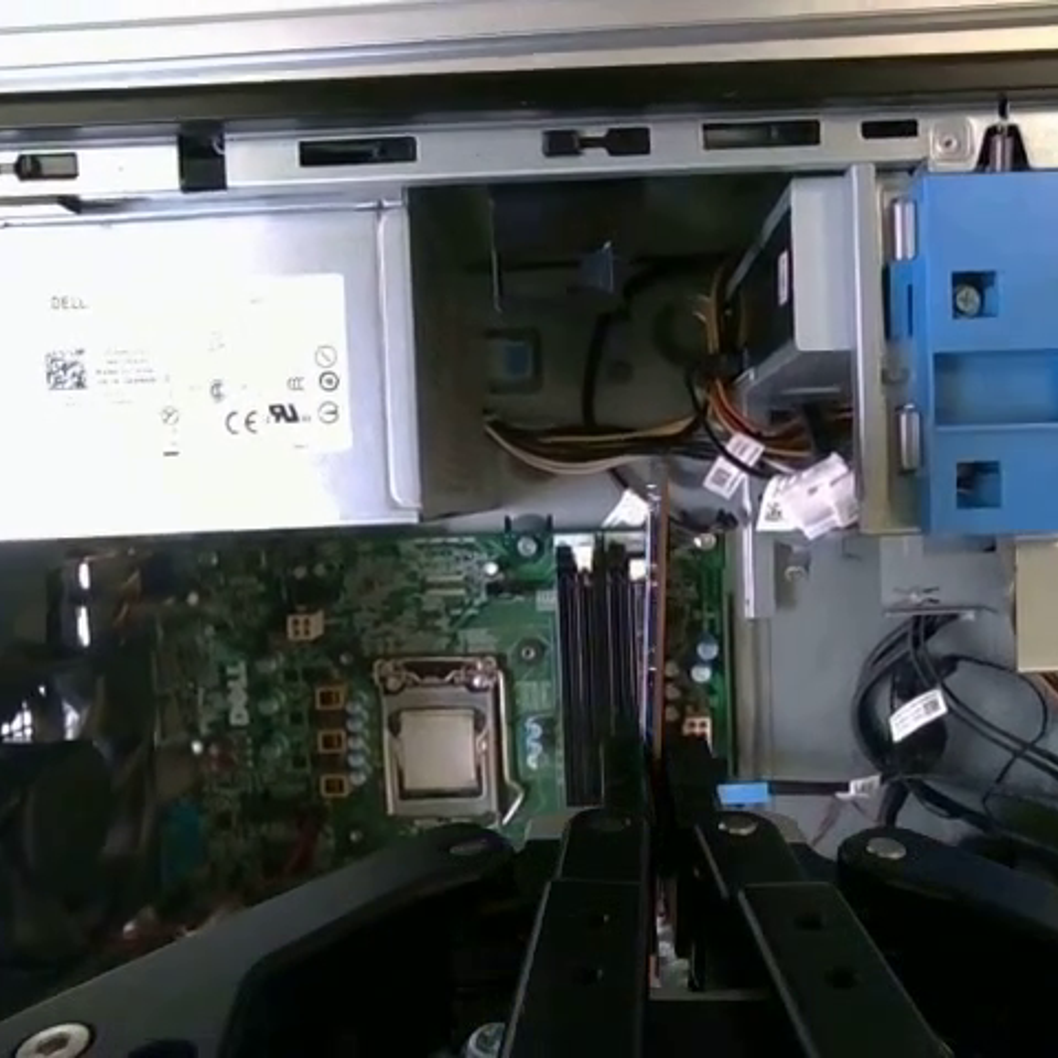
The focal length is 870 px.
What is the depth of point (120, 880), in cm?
29.0
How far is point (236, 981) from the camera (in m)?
0.082
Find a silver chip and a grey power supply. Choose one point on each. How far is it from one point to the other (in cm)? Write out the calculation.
Silver chip: pixel (437, 757), depth ≈ 35.6 cm
Grey power supply: pixel (168, 397), depth ≈ 21.2 cm
Difference in the image plane ≈ 13.0 cm
Depth difference = 35.6 - 21.2 = 14.4 cm
Distance = √(difference in the image plane² + depth difference²) = √(13.0² + 14.4²) = 19.4 cm
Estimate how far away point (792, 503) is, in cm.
24.1
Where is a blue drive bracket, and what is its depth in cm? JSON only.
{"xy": [995, 353], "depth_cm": 20.0}
